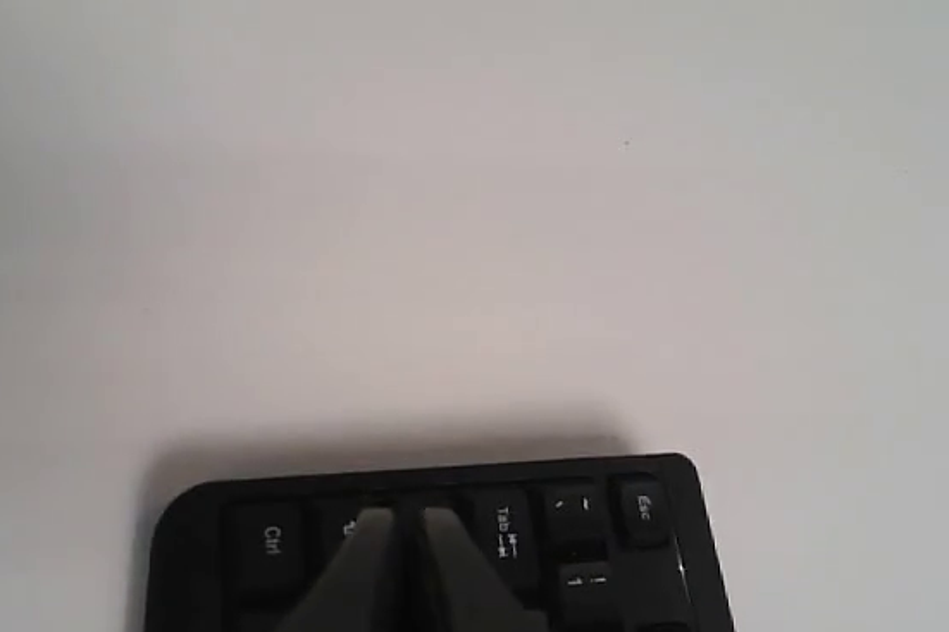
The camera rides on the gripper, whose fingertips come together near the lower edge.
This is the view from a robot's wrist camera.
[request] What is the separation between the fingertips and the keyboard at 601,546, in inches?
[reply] approximately 4.1 in
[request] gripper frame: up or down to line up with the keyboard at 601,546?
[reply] down
